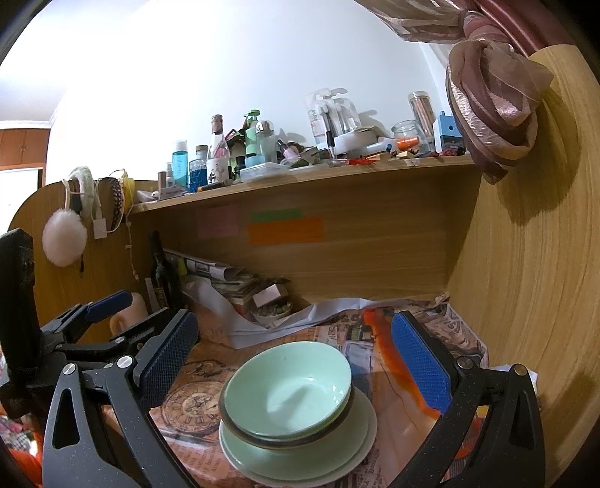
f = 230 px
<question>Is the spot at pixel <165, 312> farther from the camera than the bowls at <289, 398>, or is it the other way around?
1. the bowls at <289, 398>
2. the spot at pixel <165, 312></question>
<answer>1</answer>
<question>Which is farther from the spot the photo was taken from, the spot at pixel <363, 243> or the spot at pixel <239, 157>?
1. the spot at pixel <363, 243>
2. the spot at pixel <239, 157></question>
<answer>1</answer>
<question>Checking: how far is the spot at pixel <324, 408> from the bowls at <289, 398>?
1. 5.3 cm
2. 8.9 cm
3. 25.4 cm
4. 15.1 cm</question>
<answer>1</answer>
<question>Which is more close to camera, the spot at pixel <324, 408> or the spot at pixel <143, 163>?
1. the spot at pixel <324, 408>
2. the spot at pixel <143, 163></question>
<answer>1</answer>
